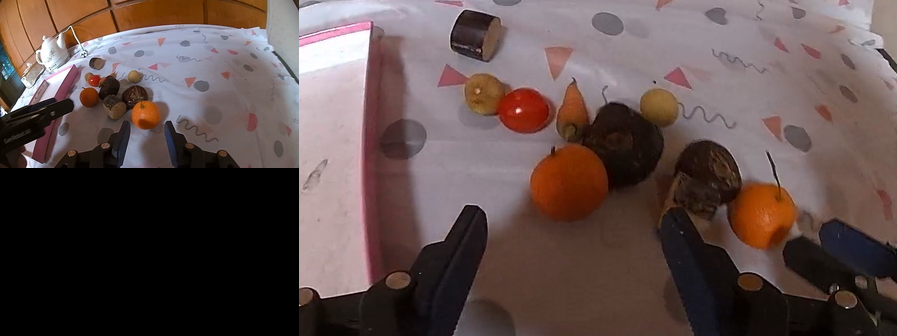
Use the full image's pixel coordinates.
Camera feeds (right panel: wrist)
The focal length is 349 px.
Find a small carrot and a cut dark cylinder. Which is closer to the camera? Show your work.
Small carrot: pixel (571, 110), depth ~ 21.3 cm
Cut dark cylinder: pixel (474, 33), depth ~ 23.6 cm
Compare the depths: 21.3 < 23.6
Closer to the camera: small carrot
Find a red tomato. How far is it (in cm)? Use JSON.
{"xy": [522, 110], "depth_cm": 20.5}
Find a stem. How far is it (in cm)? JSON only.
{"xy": [774, 172], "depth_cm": 22.6}
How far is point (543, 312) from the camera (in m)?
0.14
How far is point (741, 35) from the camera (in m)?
0.35
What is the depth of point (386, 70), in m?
0.23
